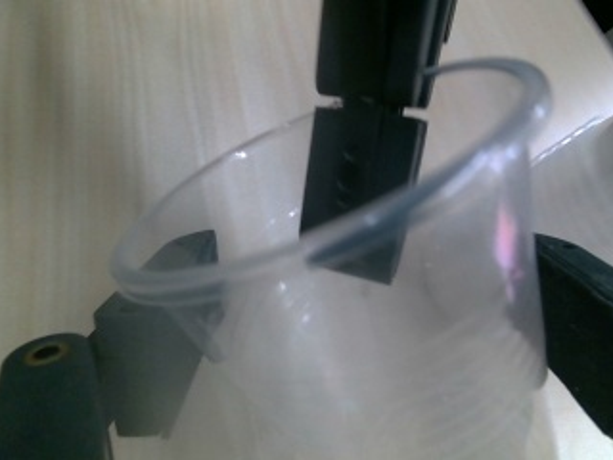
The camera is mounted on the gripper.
- Which one is more distant from the lens: pixel [175, 328] or pixel [546, 173]? Tell me briefly.
- Pixel [546, 173], by depth.
- Which one is more distant from the lens: pixel [389, 87] or pixel [148, 64]? Tell me briefly.
- Pixel [148, 64], by depth.
- Which one is more distant from the lens: pixel [154, 158] or pixel [148, 405]? Tell me briefly.
- Pixel [154, 158], by depth.
- Using depth, how far is pixel [154, 158] from pixel [131, 158]? Report lengths in centimetres. Tell me briefly.
- Just about 0.9 cm.
- How far away from the viewer does pixel [131, 158] sit? Report lengths in centimetres. Tell me briefly.
- About 17.7 cm.
- How far is pixel [546, 173] from pixel [148, 64]? Report lengths in centimetres. Tell me briefly.
- Close to 18.4 cm.
